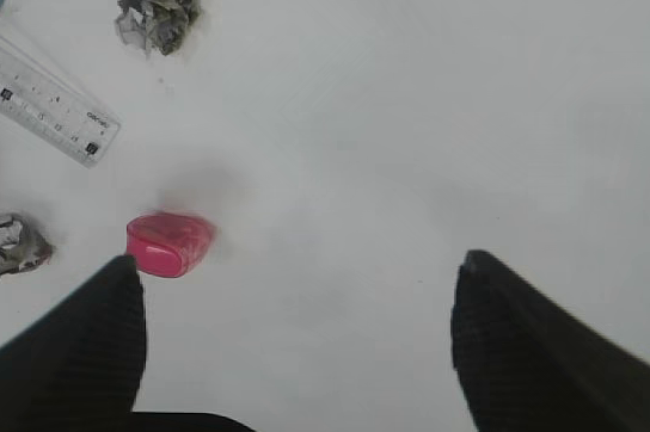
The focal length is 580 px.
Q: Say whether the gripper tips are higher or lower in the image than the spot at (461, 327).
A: In the image, the gripper tips appear higher than the spot at (461, 327).
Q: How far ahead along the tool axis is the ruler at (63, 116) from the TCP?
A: About 7.5 in, forward only.
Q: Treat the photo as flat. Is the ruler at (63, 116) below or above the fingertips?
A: In the photo, the ruler at (63, 116) is above the fingertips.
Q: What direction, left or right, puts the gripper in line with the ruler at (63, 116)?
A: It's left for the ruler at (63, 116).
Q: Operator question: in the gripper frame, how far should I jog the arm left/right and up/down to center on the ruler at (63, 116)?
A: Shift 4.6 in left and 1.6 in down.
